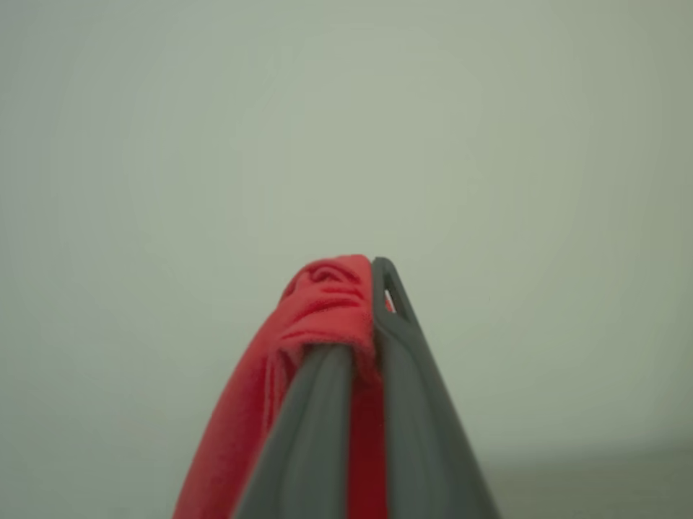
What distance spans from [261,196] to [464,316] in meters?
0.35

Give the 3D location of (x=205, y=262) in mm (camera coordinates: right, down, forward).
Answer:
(-199, 5, 510)

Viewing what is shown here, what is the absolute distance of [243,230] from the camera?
499 millimetres

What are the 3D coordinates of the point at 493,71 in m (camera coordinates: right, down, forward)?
(0.187, -0.239, 0.448)

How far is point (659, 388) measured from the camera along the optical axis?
23.75 inches

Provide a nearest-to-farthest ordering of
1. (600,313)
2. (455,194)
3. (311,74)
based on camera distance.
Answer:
1. (311,74)
2. (455,194)
3. (600,313)

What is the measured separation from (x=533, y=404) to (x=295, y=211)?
507 millimetres

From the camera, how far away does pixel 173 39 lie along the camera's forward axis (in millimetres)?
423

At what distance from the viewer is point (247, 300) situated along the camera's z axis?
0.53m

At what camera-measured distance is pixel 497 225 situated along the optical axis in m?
0.51

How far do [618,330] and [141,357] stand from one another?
75.2 cm

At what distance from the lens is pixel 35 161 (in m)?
0.46

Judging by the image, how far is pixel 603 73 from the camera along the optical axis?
0.45 meters

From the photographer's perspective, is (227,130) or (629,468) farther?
(629,468)

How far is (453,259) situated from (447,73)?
9.80 inches

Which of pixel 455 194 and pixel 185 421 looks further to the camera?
pixel 185 421

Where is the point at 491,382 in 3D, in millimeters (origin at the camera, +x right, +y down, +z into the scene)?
(239, 202, 582)

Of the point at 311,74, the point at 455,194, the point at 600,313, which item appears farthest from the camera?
the point at 600,313

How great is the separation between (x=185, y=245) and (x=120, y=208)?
0.10 m

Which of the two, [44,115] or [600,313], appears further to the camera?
[600,313]

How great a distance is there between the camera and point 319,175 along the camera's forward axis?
480 mm

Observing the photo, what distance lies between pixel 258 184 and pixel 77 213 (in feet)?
0.82

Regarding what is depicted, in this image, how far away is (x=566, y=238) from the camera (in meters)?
0.52
